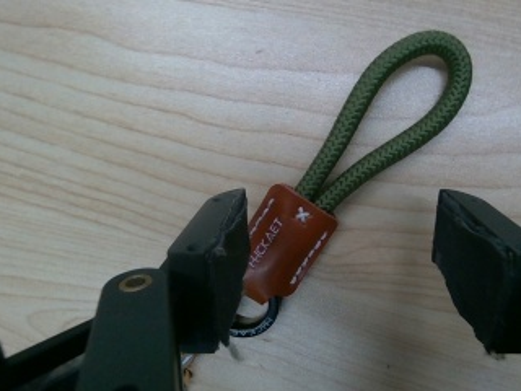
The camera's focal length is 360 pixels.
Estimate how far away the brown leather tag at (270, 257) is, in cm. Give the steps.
Physical span ≈ 3.7 cm
Endpoints: (247, 294), (306, 202)
Span in the image = √((306 − 247)² + (294 − 202)²) = 109 px
Distance = focal length × physical span ÷ span in the image = 360 × 3.7 ÷ 109 = 12.2 cm
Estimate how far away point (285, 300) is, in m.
0.13
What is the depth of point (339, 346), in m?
0.12
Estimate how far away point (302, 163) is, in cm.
12.2
